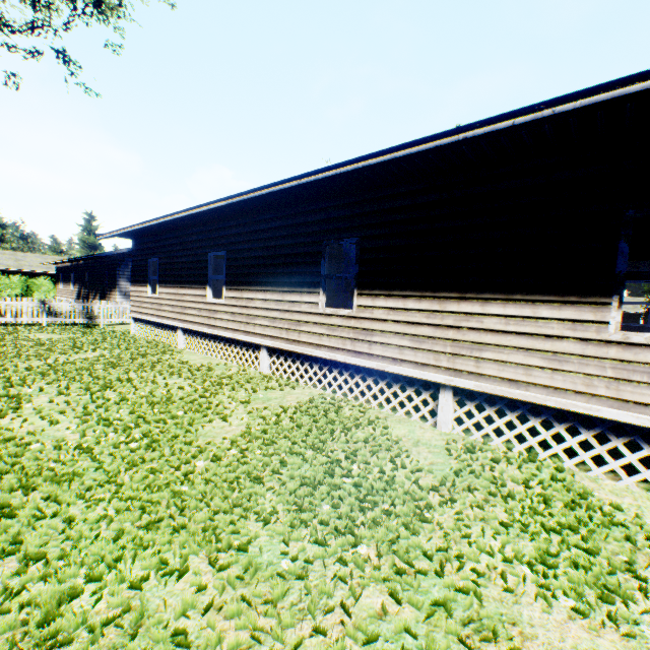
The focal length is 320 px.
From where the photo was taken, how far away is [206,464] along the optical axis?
159 inches

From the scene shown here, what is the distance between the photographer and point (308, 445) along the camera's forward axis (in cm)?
470

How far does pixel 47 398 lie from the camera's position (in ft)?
20.1

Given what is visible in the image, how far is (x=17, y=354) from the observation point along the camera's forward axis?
31.1 ft

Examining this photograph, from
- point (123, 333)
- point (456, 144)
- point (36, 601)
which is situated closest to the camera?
point (36, 601)

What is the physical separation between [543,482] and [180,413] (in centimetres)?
549

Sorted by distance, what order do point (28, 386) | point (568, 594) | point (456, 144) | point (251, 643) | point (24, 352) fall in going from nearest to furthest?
point (251, 643)
point (568, 594)
point (456, 144)
point (28, 386)
point (24, 352)

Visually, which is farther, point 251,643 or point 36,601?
point 36,601

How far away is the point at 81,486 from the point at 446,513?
3902mm

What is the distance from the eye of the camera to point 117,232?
12.8m

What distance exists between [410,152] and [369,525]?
4647mm

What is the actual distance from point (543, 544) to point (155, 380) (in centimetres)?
772

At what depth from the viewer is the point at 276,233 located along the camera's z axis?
27.4 ft

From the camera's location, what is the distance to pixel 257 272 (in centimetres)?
893

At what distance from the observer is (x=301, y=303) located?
782 centimetres

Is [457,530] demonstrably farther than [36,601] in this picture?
Yes

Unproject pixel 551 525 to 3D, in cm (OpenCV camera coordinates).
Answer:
(231, 205, 331)

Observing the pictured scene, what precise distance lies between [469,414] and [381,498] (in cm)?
375

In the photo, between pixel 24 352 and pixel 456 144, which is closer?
pixel 456 144

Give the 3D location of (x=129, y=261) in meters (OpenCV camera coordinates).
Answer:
(-13.55, -4.40, 22.53)

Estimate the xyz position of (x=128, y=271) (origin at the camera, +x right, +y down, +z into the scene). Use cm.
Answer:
(-1363, -370, 2255)

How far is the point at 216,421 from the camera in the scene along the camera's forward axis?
5480mm

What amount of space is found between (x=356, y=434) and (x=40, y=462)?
4150 mm
